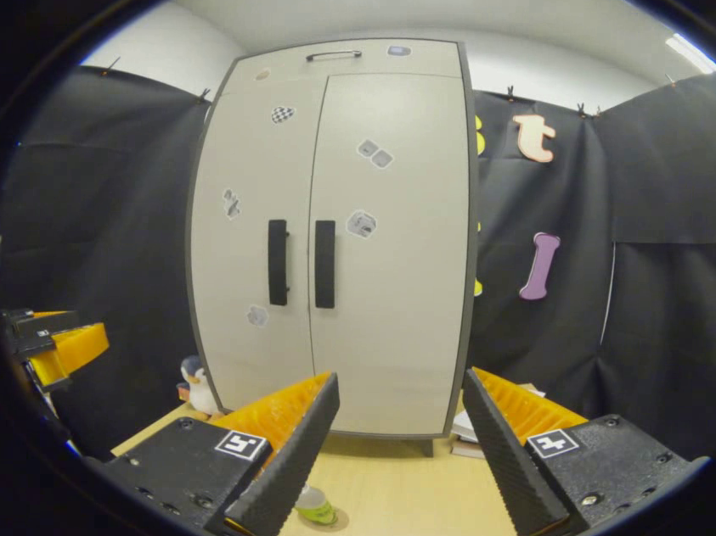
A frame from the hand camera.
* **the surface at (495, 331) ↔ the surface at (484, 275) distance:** 25.8 cm.
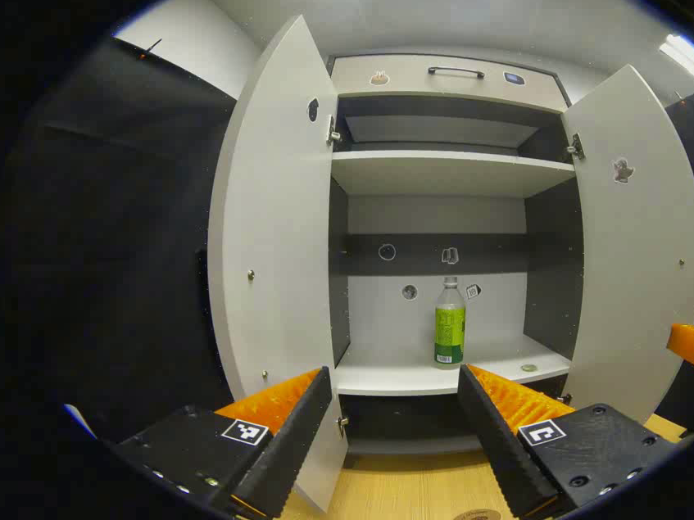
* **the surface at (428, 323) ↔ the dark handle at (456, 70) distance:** 66.5 cm.
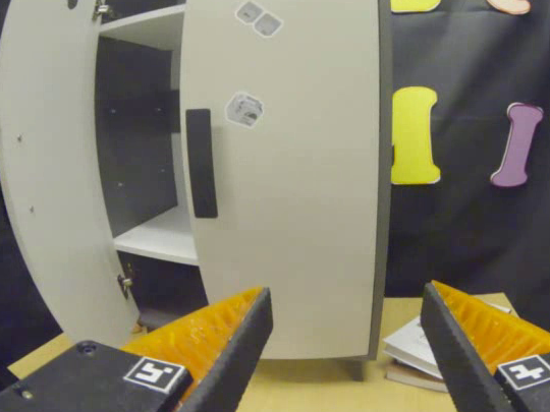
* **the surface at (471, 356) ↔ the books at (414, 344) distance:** 57.1 cm.
